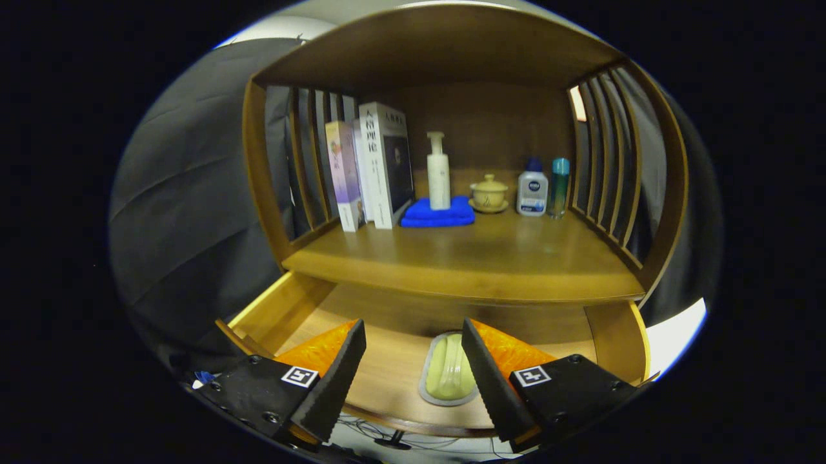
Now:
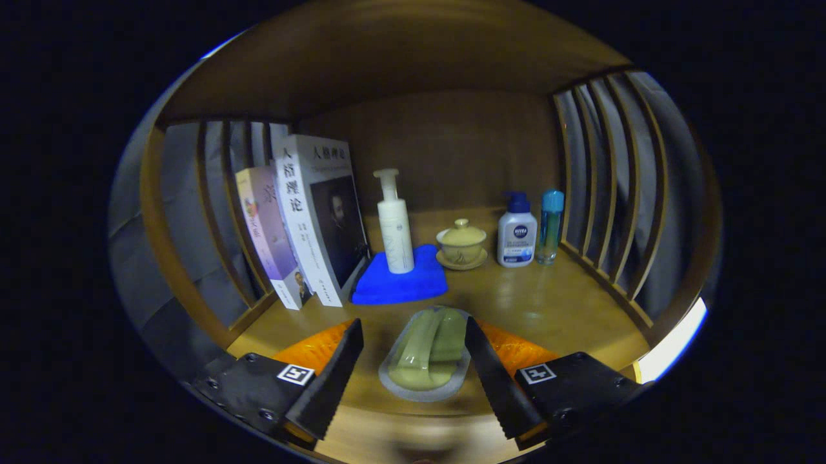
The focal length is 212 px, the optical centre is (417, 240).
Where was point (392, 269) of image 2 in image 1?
[433, 206]
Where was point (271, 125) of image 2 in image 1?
[343, 97]
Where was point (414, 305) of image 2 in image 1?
[449, 228]
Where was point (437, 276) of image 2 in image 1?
[468, 211]
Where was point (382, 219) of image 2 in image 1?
[429, 166]
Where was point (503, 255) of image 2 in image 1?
[520, 204]
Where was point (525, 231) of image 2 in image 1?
[538, 186]
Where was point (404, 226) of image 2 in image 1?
[445, 173]
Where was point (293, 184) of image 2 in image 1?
[372, 133]
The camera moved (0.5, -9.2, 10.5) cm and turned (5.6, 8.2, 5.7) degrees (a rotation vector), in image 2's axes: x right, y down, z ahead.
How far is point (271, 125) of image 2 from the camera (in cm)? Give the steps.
Same point in image 1: (343, 97)
Lens distortion: too large to triangulate
Estimated depth ~ 27.6 cm
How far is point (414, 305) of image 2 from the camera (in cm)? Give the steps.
Same point in image 1: (449, 228)
Lens distortion: too large to triangulate
Estimated depth ~ 27.7 cm
